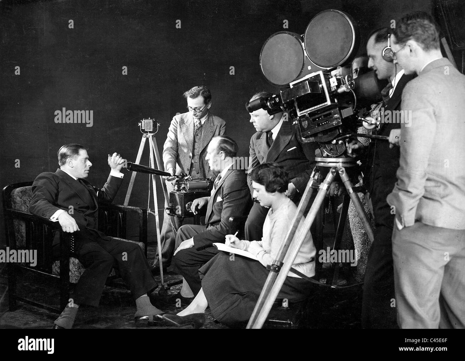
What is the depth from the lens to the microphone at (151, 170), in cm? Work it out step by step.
Edges: (126, 164), (170, 176)
Physical span across the line of sight: about 38.1 cm
Span in the image = sqrt((170 - 126)^2 + (176 - 164)^2) = 46 px
Focal length: about 440 px
Depth = focal length * physical span / span in the image = 440 * 38.1 / 46 = 364.4 cm
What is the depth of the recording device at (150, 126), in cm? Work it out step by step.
Edges: (138, 124), (159, 124)
Physical span across the line of sight: about 19.7 cm
Span in the image = 159 - 138 = 21 px
Depth = focal length * physical span / span in the image = 440 * 19.7 / 21 = 412.8 cm
